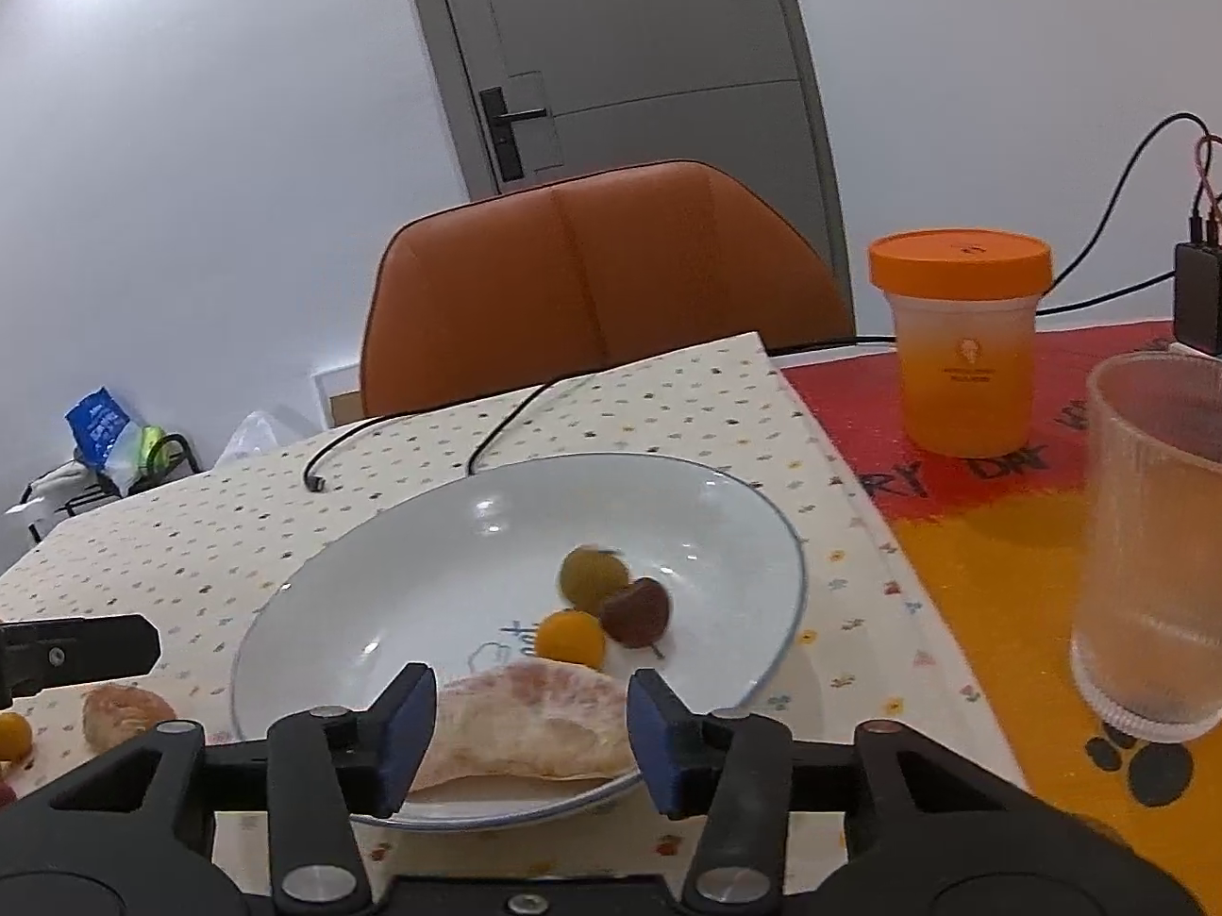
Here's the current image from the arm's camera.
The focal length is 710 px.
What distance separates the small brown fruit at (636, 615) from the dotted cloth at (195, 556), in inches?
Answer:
about 12.9 inches
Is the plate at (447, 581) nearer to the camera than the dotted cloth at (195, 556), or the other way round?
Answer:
the plate
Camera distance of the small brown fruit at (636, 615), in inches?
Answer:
about 9.4 inches
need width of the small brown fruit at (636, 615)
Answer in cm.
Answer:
about 2.5 centimeters
